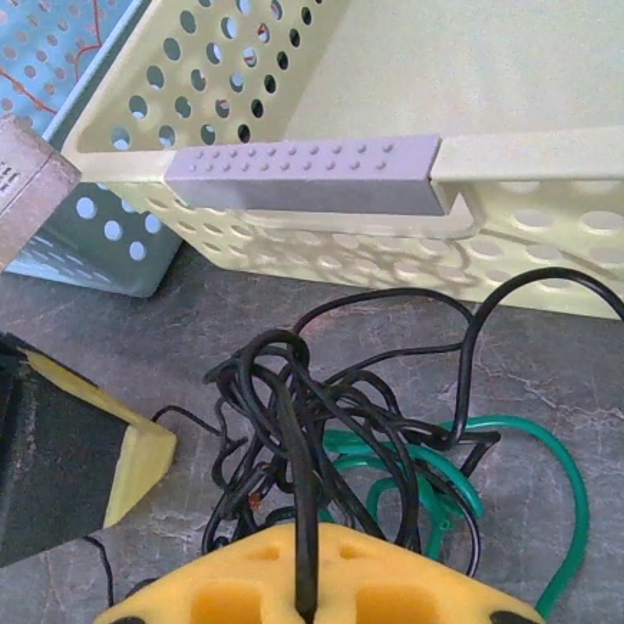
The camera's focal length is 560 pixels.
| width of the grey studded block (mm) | 16 |
